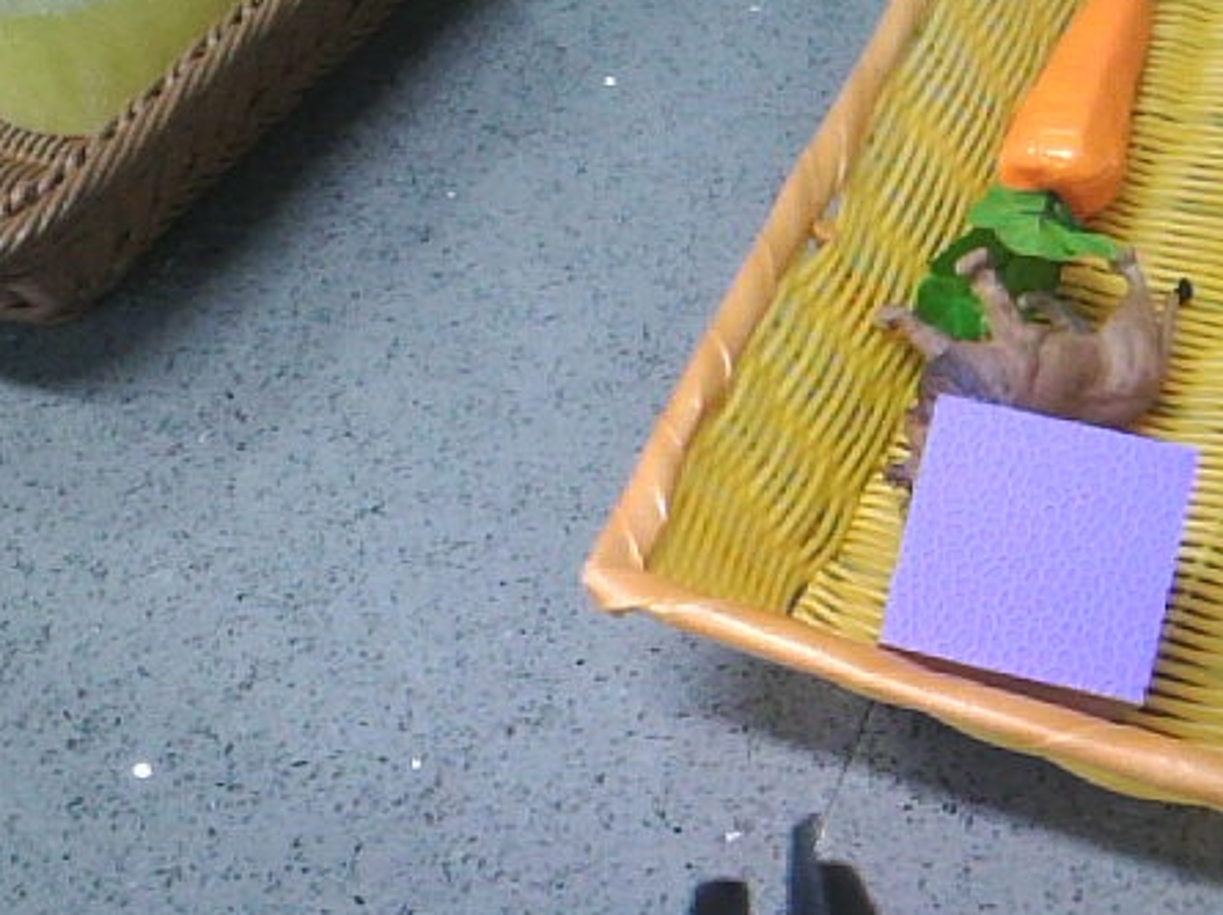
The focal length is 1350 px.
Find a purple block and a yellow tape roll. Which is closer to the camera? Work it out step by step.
Purple block: at (1048, 523), depth ≈ 30.2 cm
Yellow tape roll: at (64, 50), depth ≈ 47.1 cm
Depths: 30.2 < 47.1
Closer to the camera: purple block
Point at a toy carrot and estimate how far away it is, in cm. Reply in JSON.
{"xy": [1067, 144], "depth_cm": 42.4}
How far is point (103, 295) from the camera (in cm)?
46.9
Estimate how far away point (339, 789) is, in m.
0.358
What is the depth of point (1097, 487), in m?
0.303
